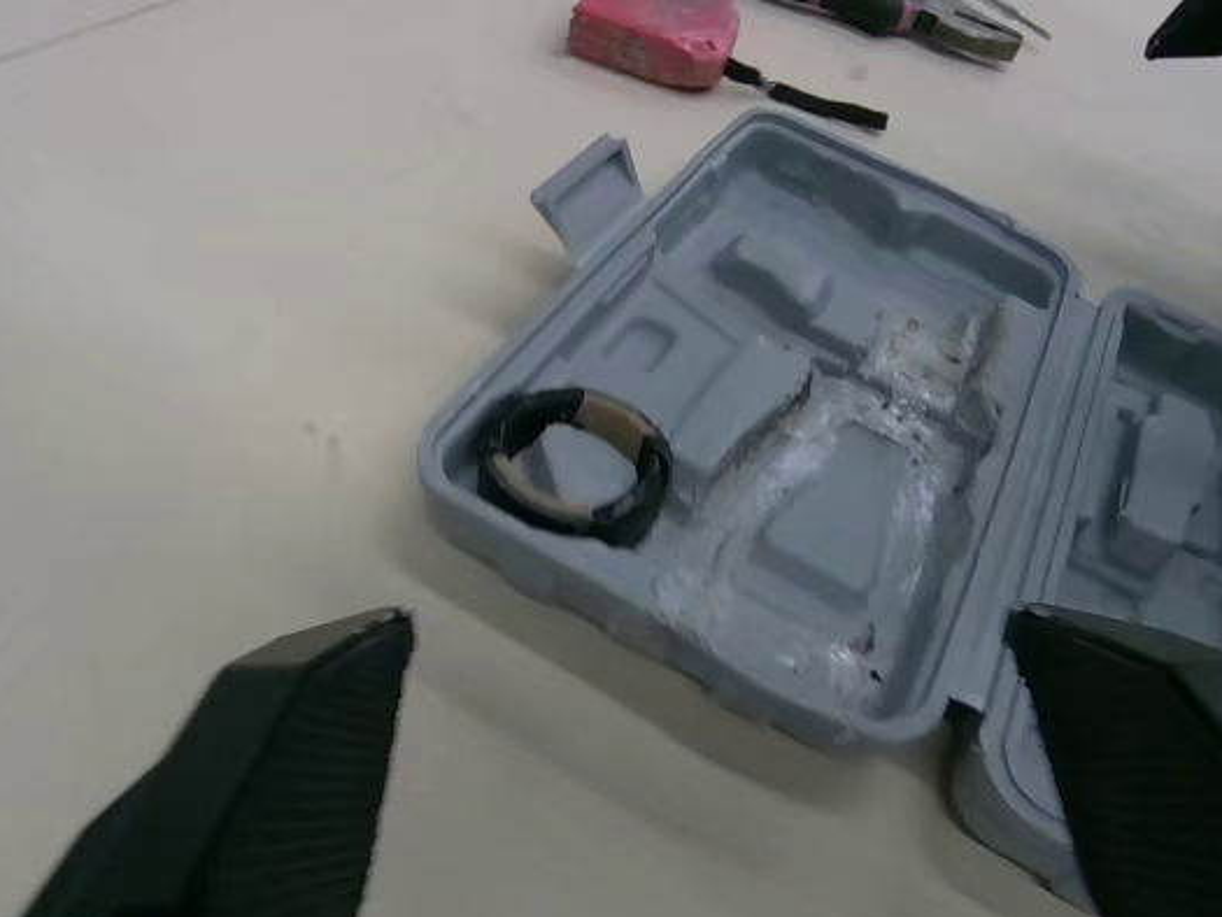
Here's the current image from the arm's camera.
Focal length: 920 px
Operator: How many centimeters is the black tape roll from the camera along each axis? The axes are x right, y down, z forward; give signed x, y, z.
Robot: (-2.7, -3.0, 20.5)
